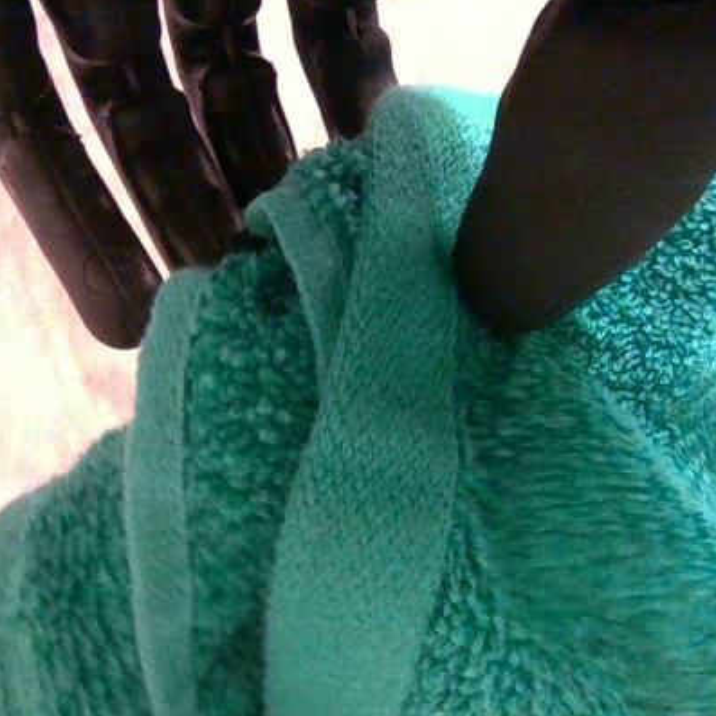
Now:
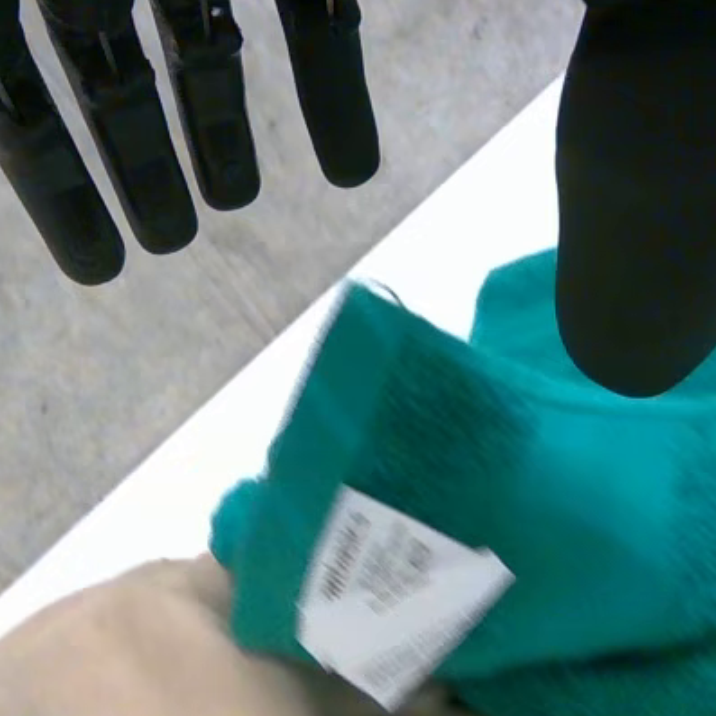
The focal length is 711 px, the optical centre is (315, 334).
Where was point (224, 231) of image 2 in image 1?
[102, 373]
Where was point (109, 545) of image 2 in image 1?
out of view
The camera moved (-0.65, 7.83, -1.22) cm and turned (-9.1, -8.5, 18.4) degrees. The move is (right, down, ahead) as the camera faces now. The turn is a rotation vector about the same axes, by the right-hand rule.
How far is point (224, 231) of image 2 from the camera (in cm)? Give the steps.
Same point in image 1: (102, 373)
Lens distortion: small
Without the rotation = (102, 373) rotated by (9.1, 8.5, -18.4) degrees = (216, 309)
Disparity in y = 309 − 231 = 78 px
Pixels from centre = 309 − 334 = -25 px
Depth = (focal length × move down − pixels from centre × move ahead) / disparity = (711 × 7.83 − (-25) × (-1.22)) / 78 = (5567.13 − 30.5) / 78 = 5536.63 / 78 = 71.0 cm
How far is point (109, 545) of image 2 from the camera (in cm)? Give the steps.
Same point in image 1: out of view, so can't triangulate
Depth ≈ 56.7 cm
